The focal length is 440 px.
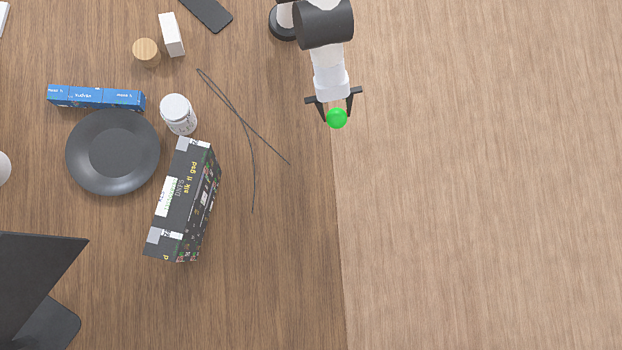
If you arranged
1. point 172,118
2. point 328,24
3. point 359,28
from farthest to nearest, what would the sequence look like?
1. point 359,28
2. point 172,118
3. point 328,24

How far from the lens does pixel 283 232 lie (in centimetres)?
105.5

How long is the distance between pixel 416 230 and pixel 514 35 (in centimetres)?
110.2

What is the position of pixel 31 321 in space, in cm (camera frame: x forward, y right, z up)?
(94.5, -60.1, -31.6)

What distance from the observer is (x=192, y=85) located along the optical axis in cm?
109.0

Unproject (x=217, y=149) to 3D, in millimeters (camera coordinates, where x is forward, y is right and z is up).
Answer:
(1070, -228, 62)

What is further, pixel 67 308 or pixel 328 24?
pixel 67 308

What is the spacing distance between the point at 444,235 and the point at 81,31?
156.8cm

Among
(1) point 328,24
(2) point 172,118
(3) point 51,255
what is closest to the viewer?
(1) point 328,24

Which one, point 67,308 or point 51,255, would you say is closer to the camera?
point 51,255

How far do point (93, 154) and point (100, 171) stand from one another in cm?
4.3

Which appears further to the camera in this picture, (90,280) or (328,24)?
(90,280)

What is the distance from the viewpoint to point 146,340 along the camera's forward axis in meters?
0.97

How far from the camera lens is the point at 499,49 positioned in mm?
2141

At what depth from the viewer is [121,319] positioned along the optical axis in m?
0.98

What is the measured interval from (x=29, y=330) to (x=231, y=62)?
757 millimetres

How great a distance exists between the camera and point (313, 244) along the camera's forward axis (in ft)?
3.47

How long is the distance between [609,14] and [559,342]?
5.435ft

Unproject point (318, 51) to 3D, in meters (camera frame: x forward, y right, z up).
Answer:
(0.704, 0.013, 0.198)

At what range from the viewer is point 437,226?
1.95m

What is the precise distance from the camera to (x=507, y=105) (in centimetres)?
209.2

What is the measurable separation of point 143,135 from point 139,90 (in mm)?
105

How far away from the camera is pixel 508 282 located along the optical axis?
1.94 metres
